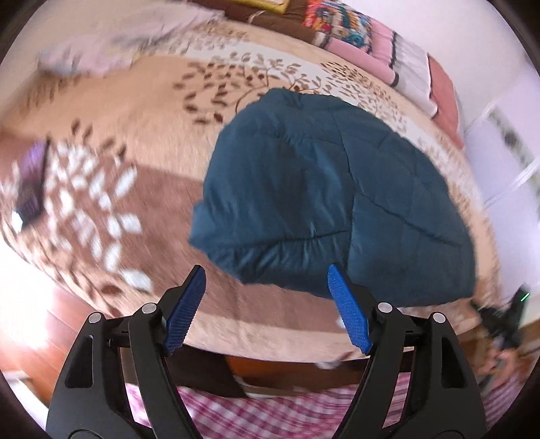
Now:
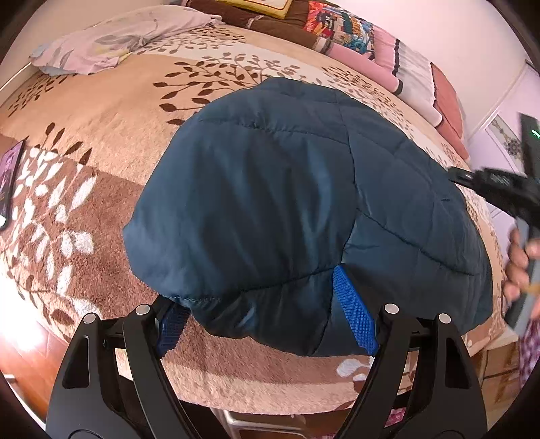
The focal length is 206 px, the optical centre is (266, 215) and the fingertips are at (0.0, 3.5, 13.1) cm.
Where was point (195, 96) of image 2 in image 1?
[213, 98]
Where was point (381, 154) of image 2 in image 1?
[368, 149]
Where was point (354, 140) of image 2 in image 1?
[346, 140]
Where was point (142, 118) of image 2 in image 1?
[169, 118]
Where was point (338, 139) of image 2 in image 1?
[334, 141]
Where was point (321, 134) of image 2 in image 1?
[322, 138]
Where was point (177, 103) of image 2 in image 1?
[198, 105]
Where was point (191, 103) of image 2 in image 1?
[211, 105]
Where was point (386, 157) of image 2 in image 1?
[371, 151]
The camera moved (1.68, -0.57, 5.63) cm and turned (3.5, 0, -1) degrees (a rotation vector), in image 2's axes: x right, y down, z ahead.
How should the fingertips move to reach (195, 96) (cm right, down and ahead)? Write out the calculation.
In image 1: (213, 98)
Lens distortion: too large to triangulate
Depth by eye ≈ 24.6 cm
Right of the camera ≈ -10.2 cm
Down from the camera ≈ -17.0 cm
From the fingertips = (right, down, depth) - fingertips = (-10.2, -17.0, 24.6) - (0.0, 3.5, 13.1) = (-10.2, -20.5, 11.5) cm
If I closed now, would that point be between the fingertips? no
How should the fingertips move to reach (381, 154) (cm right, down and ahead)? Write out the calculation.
In image 1: (368, 149)
Lens distortion: noticeable, but triangulation still works here
Without the rotation = (368, 149) rotated by (-3.5, 0, 1) degrees = (367, 164)
Shift in x = 367 - 381 = -14 px
Pixels from centre = 367 - 266 = 101 px
Depth = (focal length * move right - pixels from centre * move ahead) / shift = (206 * 1.68 - 101 * 5.63) / (-14) = (346.08 - 568.63) / (-14) = -222.55 / (-14) = 15.9 cm
Right of the camera ≈ 10.4 cm
Down from the camera ≈ -5.5 cm
From the fingertips = (right, down, depth) - fingertips = (10.4, -5.5, 15.9) - (0.0, 3.5, 13.1) = (10.4, -9.0, 2.8) cm
If I closed now, would that point be between the fingertips? no
